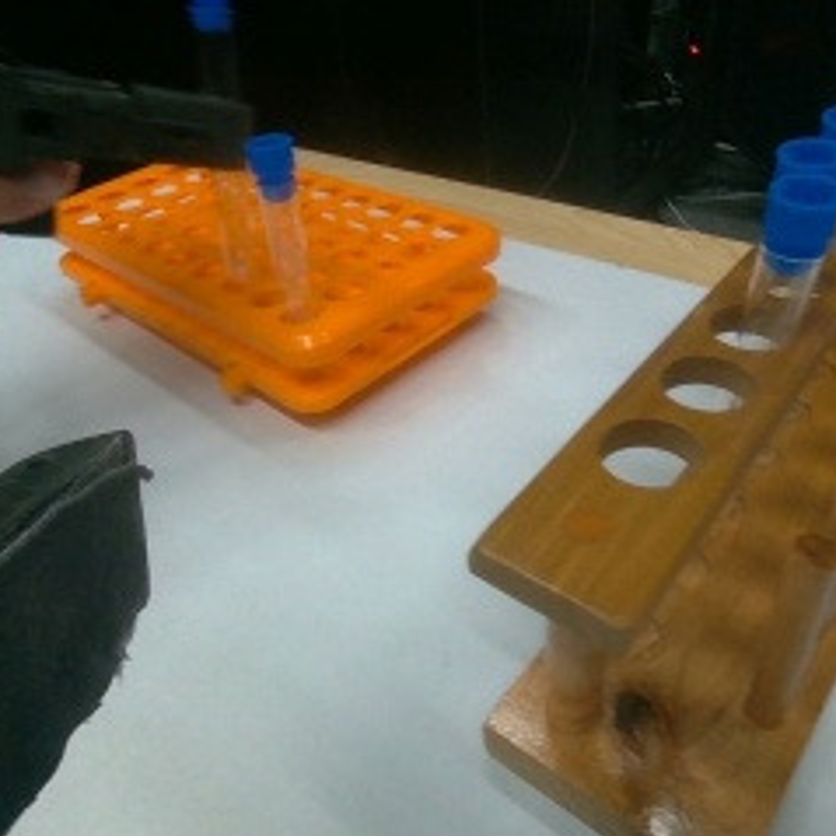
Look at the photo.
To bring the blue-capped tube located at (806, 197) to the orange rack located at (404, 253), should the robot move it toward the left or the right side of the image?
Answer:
Left.
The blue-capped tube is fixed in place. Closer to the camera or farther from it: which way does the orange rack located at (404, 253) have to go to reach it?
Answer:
Closer.
